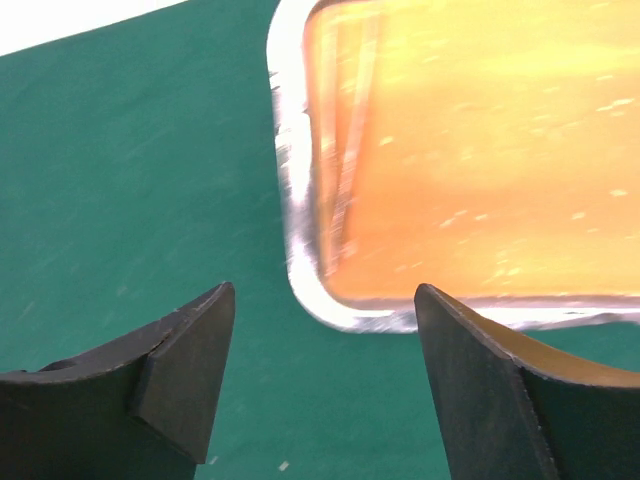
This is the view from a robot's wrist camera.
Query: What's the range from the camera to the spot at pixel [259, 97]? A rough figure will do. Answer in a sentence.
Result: Seen from the camera, the spot at pixel [259, 97] lies at a depth of 8 in.
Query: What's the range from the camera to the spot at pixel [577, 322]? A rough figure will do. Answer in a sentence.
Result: Seen from the camera, the spot at pixel [577, 322] lies at a depth of 8 in.
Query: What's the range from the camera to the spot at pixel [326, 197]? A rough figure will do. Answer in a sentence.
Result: Seen from the camera, the spot at pixel [326, 197] lies at a depth of 8 in.
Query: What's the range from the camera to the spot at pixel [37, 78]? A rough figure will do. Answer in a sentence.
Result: Seen from the camera, the spot at pixel [37, 78] lies at a depth of 9 in.
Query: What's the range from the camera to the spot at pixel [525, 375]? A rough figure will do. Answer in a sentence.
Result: Seen from the camera, the spot at pixel [525, 375] lies at a depth of 3 in.
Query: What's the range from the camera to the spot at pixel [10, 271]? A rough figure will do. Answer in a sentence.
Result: Seen from the camera, the spot at pixel [10, 271] lies at a depth of 10 in.
